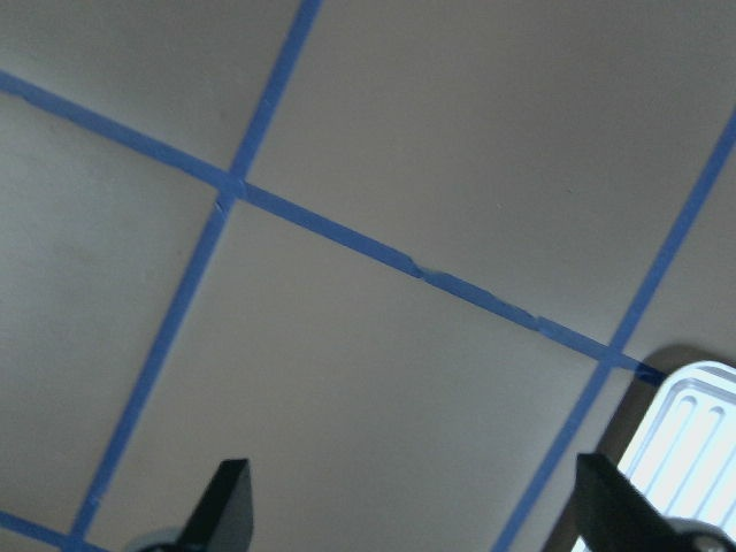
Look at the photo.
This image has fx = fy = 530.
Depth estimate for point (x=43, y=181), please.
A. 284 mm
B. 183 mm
A

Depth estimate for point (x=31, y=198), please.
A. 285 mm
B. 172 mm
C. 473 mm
A

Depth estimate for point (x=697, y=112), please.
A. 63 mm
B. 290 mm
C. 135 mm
B

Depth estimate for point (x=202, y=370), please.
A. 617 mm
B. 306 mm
B

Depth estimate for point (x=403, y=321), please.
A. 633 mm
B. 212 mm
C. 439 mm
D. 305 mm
D

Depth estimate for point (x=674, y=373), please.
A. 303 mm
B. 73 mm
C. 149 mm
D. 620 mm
A

